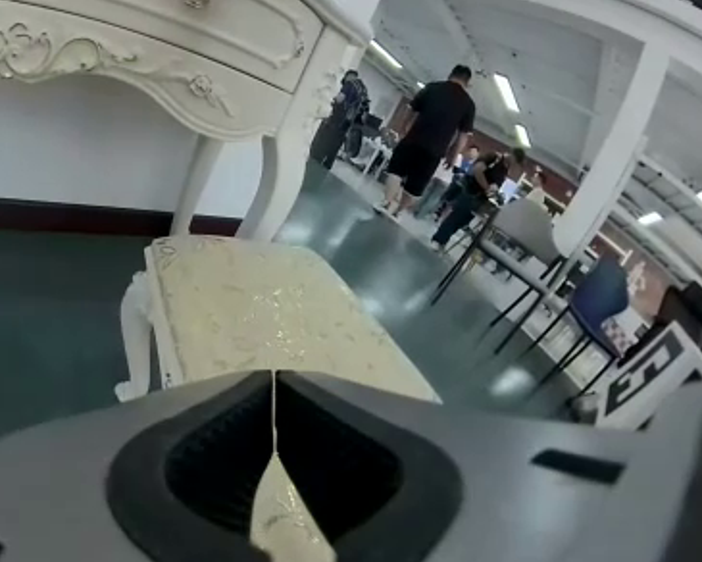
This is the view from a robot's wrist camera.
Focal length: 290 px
Hey, which is nearer the camera, the surface at (231, 131) or the surface at (349, 270)?
the surface at (231, 131)
I want the one farther from the camera, the surface at (529, 210) or the surface at (66, 389).
the surface at (529, 210)
Is the surface at (516, 210) or the surface at (351, 4) the nearer one?
the surface at (351, 4)
How far into the scene is the surface at (364, 16), counting from the camera (centimetres)? No need to be exact.
78 cm
Roughly how far is the surface at (364, 16) from the surface at (516, 210) in the actual scene (centimetres)? No need to be exact.
148 cm
For the log: distance between the surface at (66, 389) and the surface at (351, 4) (centimetres)? No need to be exact.
133 cm
